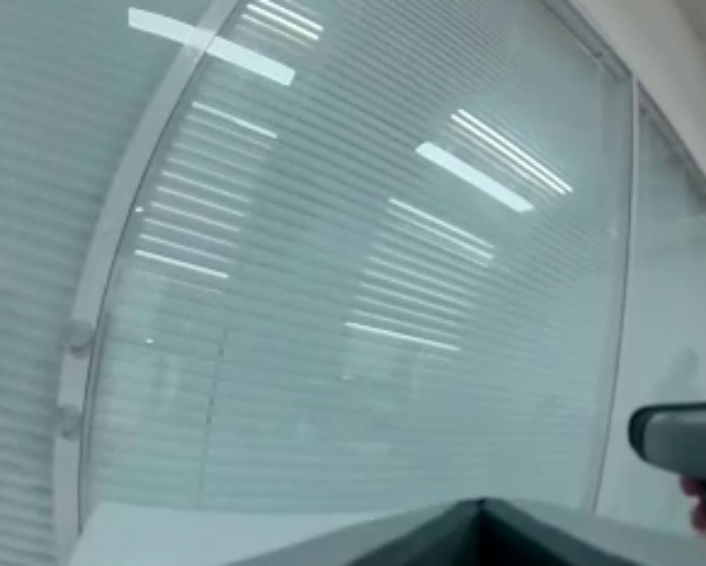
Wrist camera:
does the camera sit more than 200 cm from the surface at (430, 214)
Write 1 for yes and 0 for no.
0
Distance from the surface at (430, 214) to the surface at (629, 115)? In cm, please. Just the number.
108.1
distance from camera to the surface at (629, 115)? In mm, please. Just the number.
1094
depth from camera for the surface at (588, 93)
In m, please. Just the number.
1.010
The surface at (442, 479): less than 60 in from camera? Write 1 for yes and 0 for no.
1
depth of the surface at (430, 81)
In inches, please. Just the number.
30.3
